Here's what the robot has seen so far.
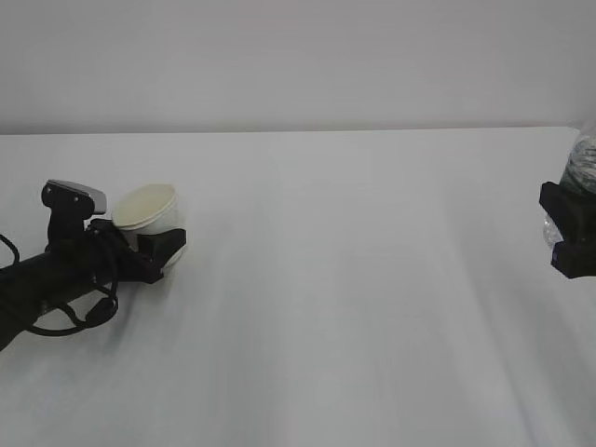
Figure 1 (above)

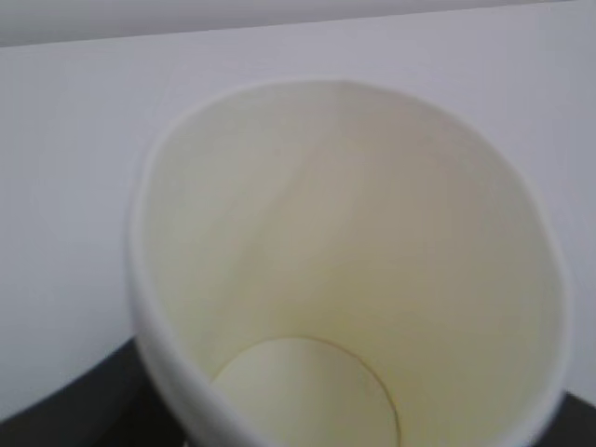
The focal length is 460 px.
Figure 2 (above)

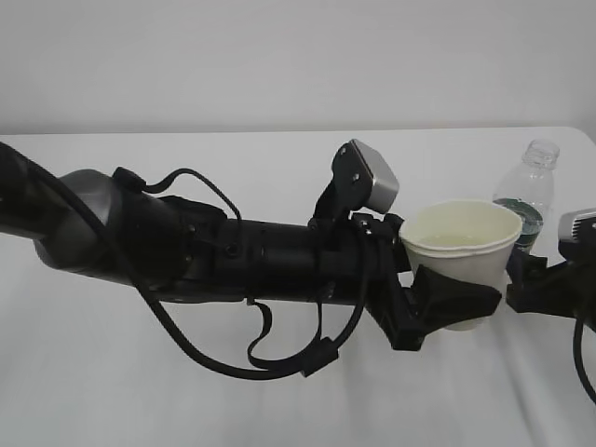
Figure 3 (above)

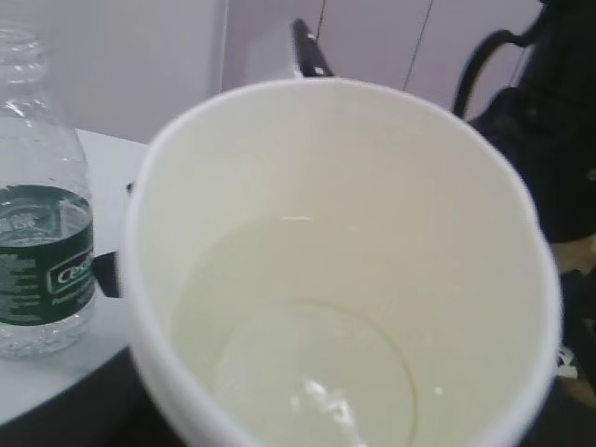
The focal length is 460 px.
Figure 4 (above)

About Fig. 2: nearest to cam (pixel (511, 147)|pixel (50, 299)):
Pixel (50, 299).
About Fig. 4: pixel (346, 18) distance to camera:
1631 mm.
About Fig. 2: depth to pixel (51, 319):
140 mm.
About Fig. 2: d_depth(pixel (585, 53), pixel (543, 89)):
71 mm.
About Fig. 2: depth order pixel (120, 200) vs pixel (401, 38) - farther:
Pixel (401, 38).
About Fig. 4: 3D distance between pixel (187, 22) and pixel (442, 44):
907 mm.
